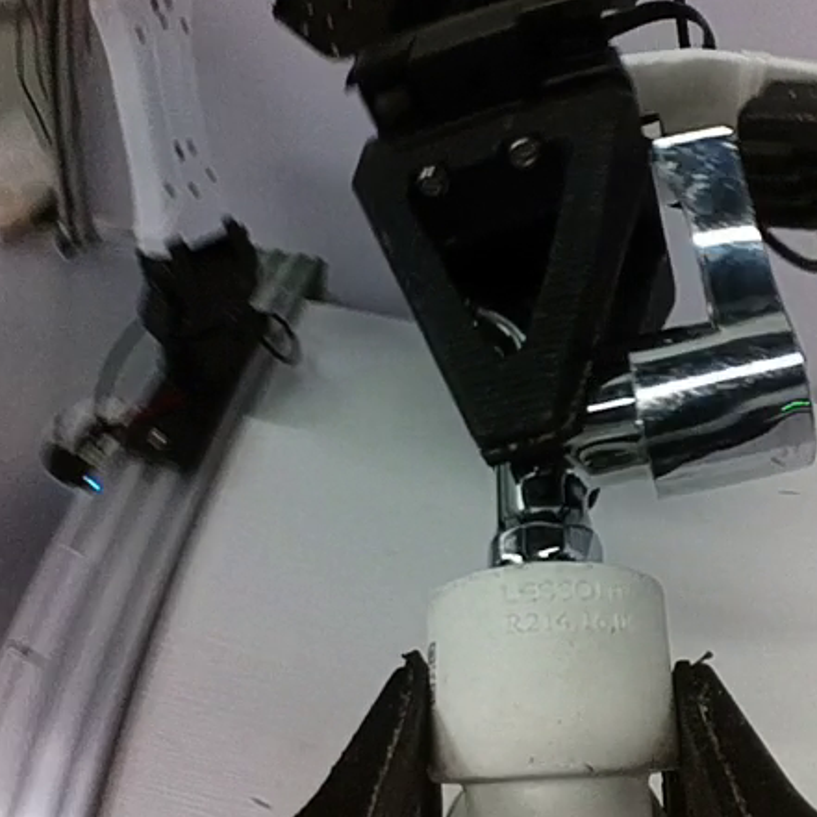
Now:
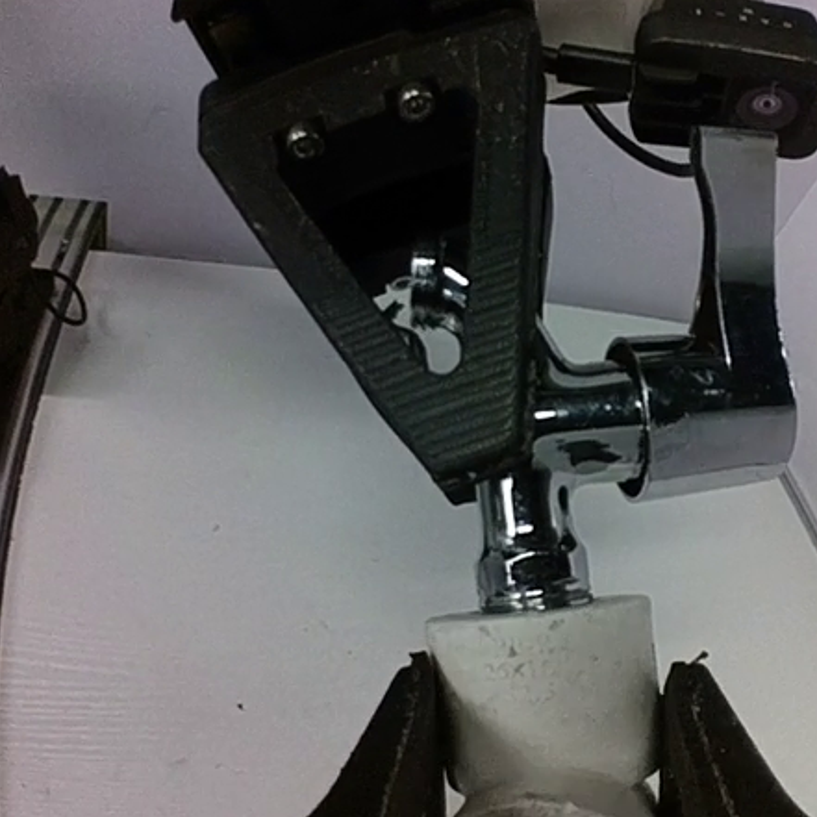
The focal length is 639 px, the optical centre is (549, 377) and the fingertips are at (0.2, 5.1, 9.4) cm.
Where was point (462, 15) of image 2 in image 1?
[569, 87]
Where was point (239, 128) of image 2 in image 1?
[384, 169]
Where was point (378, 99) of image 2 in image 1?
[493, 148]
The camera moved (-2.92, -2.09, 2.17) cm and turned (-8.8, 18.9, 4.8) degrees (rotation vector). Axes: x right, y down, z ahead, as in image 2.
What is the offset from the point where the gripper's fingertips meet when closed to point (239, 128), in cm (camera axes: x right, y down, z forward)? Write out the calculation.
Same point in image 1: (384, 169)
Lens distortion: too large to triangulate
Depth ≈ 10.3 cm
Right of the camera ≈ -5.7 cm
Down from the camera ≈ -4.6 cm
From the fingertips = (right, down, depth) - fingertips = (-5.7, -4.6, 10.3) - (0.2, 5.1, 9.4) = (-5.9, -9.7, 0.9) cm
Between the fingers? no
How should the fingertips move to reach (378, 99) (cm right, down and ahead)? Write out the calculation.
Same point in image 1: (493, 148)
Lens distortion: too large to triangulate
Depth ≈ 10.3 cm
Right of the camera ≈ -3.0 cm
Down from the camera ≈ -4.9 cm
From the fingertips = (right, down, depth) - fingertips = (-3.0, -4.9, 10.3) - (0.2, 5.1, 9.4) = (-3.2, -10.0, 0.9) cm
Between the fingers? no
